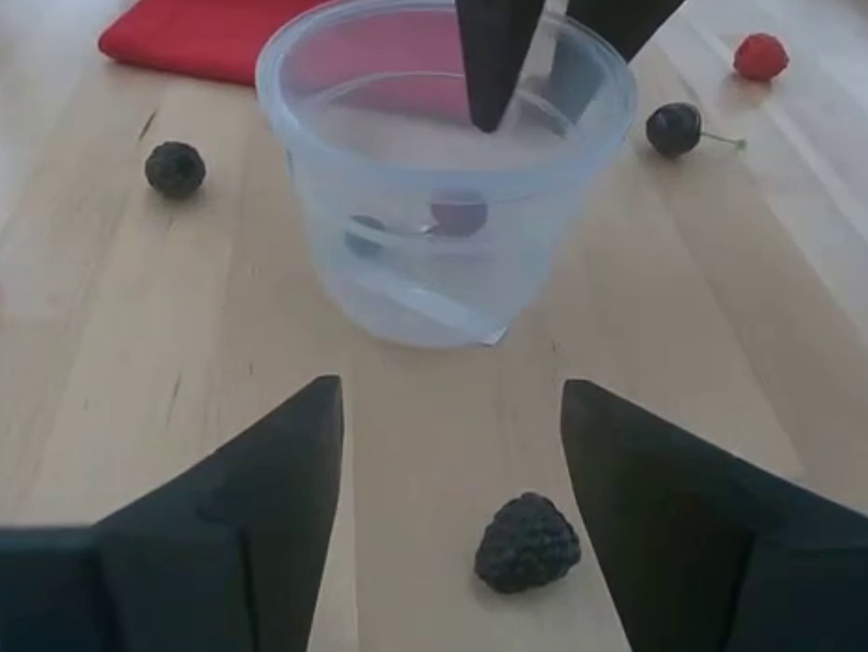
Would rotating the camera to the left push the red cherry at [760, 58] further from the centre of view?
yes
Suppose a coordinate system puts the blackberry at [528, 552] at a higher x than the red cherry at [760, 58]. Toward which image side, right or left, does x increase?
left
